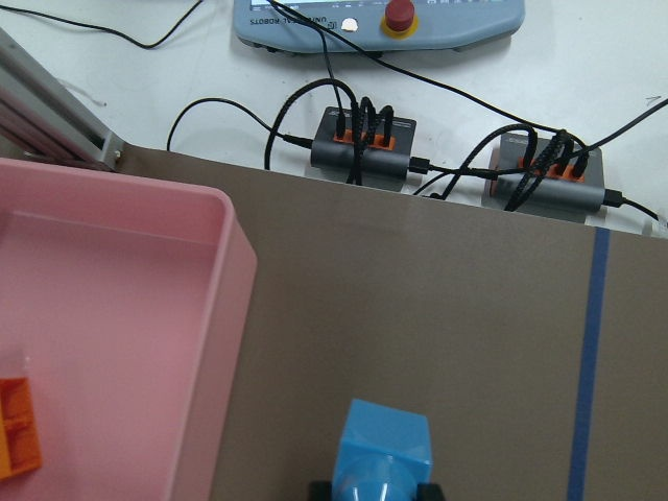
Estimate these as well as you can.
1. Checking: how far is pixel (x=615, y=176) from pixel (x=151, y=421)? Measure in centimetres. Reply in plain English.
The estimated distance from pixel (x=151, y=421) to pixel (x=615, y=176) is 45.6cm.
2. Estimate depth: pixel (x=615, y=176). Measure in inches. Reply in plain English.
The range from the camera to pixel (x=615, y=176) is 18.2in.
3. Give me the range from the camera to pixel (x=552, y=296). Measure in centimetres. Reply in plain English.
The distance from the camera to pixel (x=552, y=296) is 33.7cm.
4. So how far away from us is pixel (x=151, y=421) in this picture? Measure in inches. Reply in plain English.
From the lens, pixel (x=151, y=421) is about 13.2in away.
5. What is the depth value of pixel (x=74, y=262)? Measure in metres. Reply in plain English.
Along the camera's viewing axis, pixel (x=74, y=262) is 0.368m out.
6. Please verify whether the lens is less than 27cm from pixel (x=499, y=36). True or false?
false
